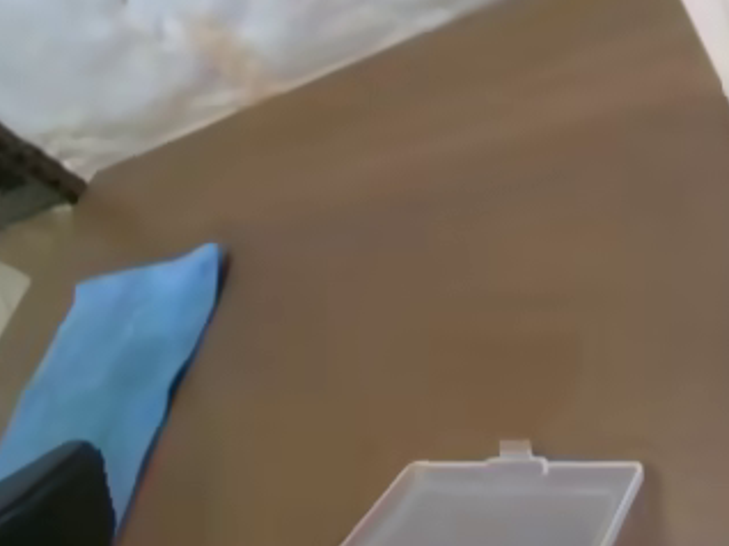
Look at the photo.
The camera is 27.5 centimeters above the tabletop.
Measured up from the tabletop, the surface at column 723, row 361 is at 0.0 centimeters.
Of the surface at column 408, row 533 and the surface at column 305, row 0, the surface at column 408, row 533 is lower.
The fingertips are 20.2 centimeters off the tabletop.
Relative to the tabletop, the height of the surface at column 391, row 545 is 2.1 centimeters.
